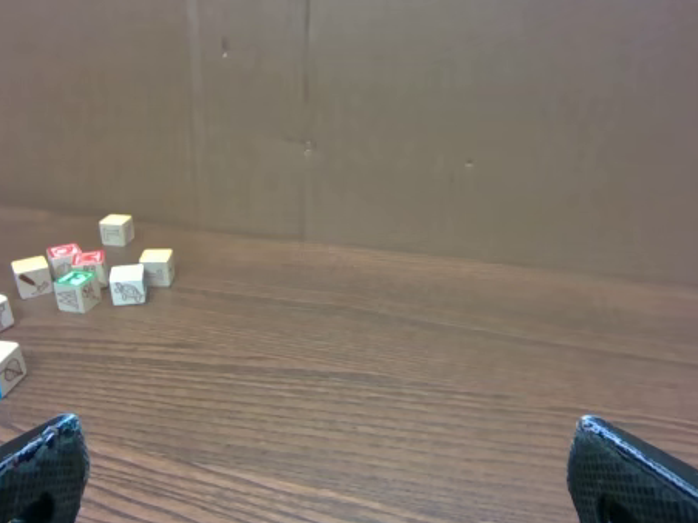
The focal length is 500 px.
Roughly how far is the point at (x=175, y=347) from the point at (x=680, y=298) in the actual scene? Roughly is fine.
21 inches
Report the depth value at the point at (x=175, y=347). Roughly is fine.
17 inches
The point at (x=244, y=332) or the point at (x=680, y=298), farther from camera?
the point at (x=680, y=298)
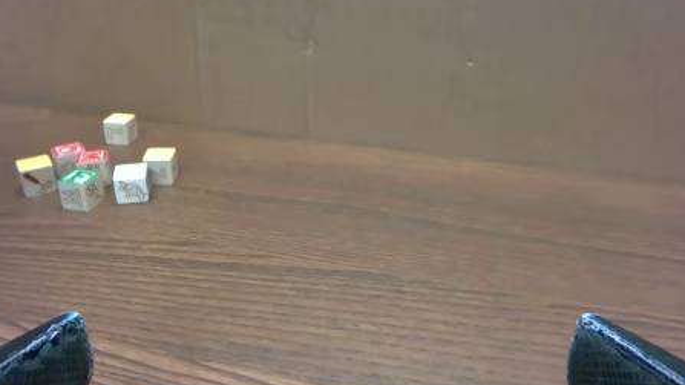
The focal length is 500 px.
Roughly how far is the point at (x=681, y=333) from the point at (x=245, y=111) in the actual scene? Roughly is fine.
20 inches
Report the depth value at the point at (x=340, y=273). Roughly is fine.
16 inches
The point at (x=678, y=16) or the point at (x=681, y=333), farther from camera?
the point at (x=678, y=16)
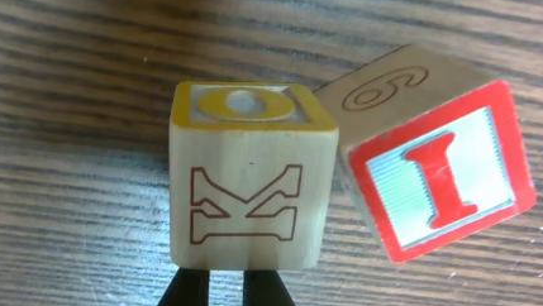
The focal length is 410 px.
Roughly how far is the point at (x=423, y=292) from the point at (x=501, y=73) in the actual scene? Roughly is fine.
3 inches
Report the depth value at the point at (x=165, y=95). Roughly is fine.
4 inches
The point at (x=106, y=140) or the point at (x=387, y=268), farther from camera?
the point at (x=387, y=268)
